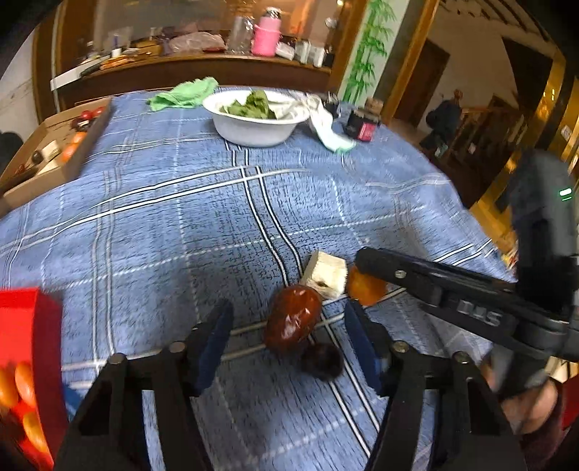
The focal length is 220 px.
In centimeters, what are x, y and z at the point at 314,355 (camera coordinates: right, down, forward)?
(1.6, 6.8, 12.3)

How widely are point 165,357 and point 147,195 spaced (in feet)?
0.598

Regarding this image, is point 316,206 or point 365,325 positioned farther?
point 316,206

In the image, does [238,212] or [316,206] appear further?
[316,206]

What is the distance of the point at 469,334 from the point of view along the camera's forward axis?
16.7cm

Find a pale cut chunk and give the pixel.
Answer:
(324, 273)

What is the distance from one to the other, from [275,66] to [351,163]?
53.1 cm

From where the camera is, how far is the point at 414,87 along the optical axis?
2925 millimetres

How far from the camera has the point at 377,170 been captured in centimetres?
32.0

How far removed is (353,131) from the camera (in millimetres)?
376

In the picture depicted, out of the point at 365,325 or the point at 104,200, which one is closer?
the point at 365,325

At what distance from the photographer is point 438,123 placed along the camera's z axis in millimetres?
2026

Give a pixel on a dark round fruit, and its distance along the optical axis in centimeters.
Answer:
(321, 361), 12.0 centimeters

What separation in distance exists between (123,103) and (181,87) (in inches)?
6.09

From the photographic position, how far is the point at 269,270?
0.172 meters

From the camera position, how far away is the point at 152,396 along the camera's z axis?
95 millimetres

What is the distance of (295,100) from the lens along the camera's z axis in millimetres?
295

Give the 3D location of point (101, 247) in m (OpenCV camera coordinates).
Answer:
(-0.166, 0.003, 0.145)

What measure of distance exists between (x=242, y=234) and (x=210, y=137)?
0.189m

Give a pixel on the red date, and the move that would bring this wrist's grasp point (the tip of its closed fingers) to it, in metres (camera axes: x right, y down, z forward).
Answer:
[293, 322], offset (0.003, 0.012, -0.002)
